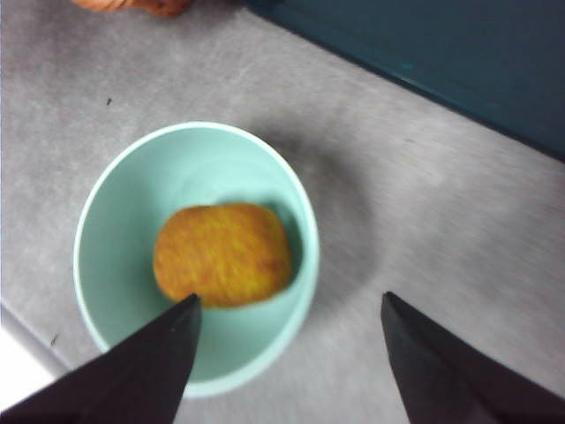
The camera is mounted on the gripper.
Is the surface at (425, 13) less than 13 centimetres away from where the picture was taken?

nope

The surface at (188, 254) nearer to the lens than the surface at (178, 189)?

yep

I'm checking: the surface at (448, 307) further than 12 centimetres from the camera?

yep

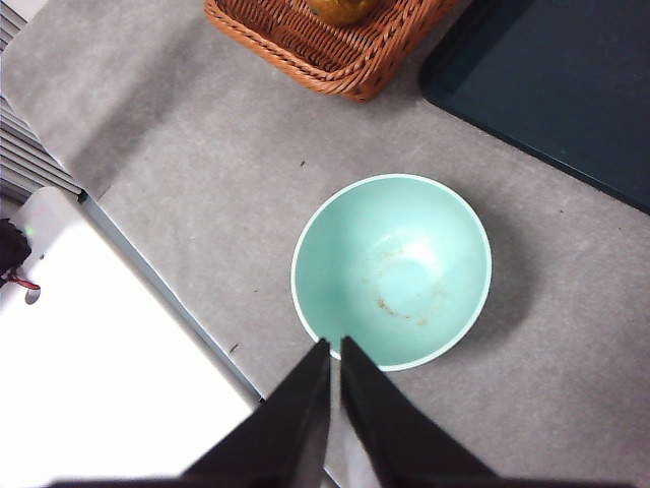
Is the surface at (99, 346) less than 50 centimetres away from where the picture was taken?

yep

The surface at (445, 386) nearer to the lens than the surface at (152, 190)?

yep

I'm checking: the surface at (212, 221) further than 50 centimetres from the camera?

nope

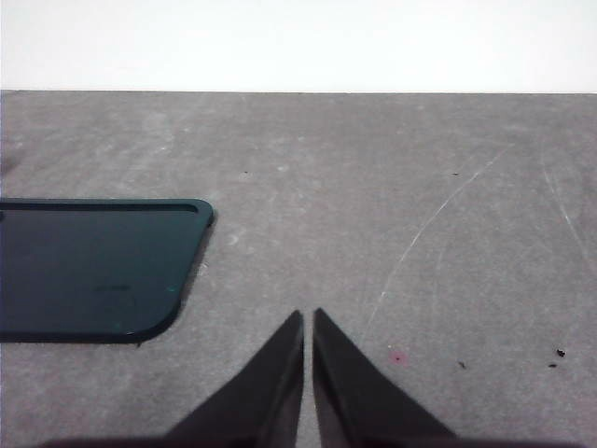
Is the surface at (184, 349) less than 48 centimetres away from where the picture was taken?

yep

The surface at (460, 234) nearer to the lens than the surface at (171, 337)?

nope

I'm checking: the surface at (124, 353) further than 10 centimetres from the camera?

yep

